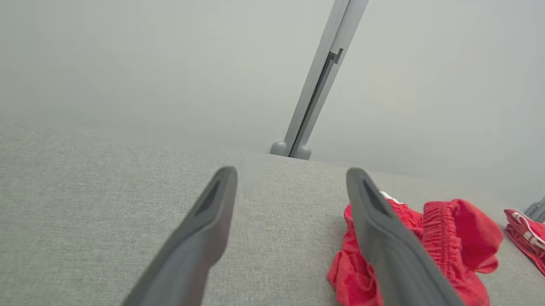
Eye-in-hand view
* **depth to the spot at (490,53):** 70.2 centimetres
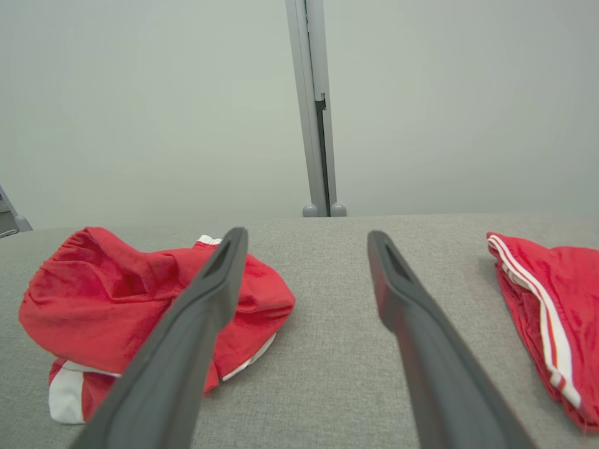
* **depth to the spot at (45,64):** 72.2 centimetres
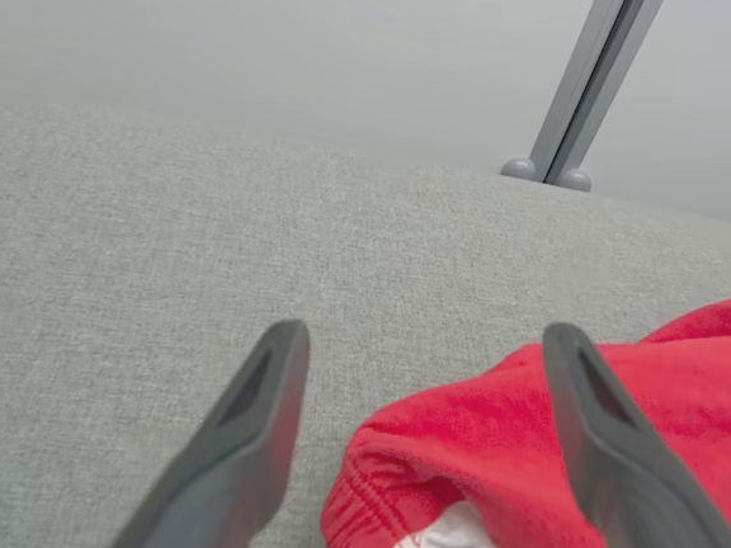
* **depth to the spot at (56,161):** 32.1 centimetres
